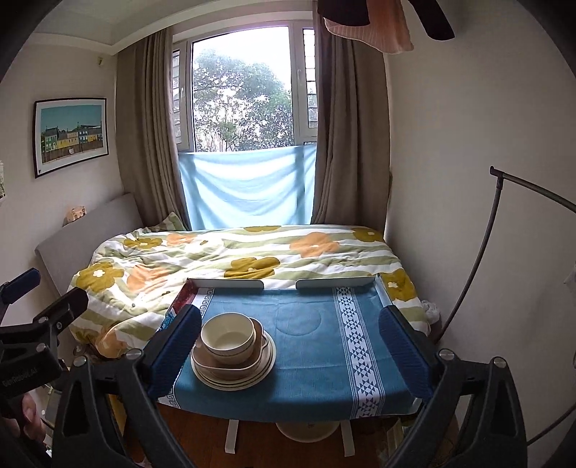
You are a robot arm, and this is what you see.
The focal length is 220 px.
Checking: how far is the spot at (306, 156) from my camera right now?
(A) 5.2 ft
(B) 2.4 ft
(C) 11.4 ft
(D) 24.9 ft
A
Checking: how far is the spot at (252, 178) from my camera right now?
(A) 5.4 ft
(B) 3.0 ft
A
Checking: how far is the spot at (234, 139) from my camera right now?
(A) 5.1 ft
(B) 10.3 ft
A
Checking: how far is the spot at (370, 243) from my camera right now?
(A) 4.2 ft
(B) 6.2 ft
A
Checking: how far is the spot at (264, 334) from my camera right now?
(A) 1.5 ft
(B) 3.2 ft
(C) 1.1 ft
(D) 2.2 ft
A
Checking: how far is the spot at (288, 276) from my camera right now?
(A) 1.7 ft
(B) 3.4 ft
B
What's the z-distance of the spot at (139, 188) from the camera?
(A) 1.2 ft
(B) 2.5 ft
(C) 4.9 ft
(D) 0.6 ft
C
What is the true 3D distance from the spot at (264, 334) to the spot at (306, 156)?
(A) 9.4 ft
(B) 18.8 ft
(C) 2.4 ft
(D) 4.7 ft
D
